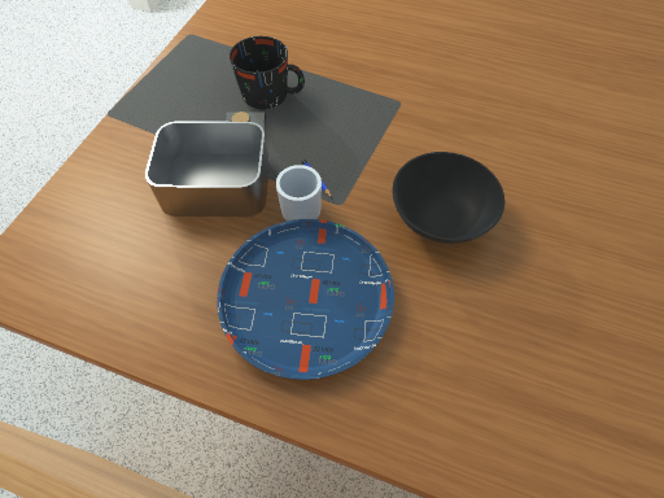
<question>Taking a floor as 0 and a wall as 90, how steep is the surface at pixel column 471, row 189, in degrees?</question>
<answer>48</answer>
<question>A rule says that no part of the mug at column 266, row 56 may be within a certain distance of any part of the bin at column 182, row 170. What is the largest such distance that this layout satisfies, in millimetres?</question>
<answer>91</answer>
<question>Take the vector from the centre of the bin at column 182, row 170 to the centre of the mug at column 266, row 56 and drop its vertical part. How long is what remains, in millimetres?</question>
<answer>204</answer>
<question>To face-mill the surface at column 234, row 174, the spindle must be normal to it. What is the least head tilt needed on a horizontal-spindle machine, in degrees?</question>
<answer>90</answer>
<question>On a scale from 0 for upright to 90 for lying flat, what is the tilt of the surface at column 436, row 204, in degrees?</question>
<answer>90</answer>
